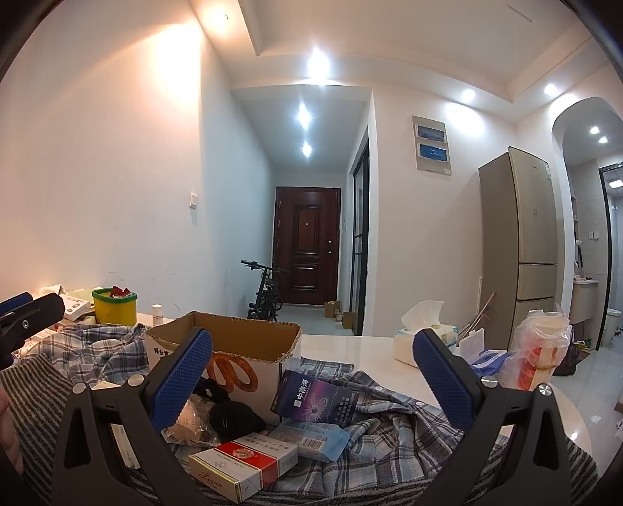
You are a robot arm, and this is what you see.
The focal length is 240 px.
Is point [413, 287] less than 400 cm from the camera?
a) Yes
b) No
a
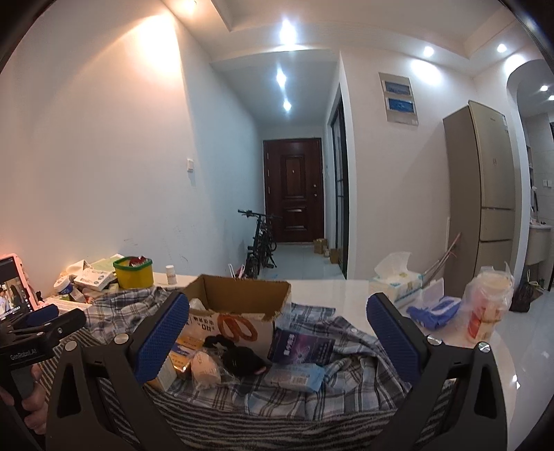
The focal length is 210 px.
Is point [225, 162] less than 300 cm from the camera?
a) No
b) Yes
b
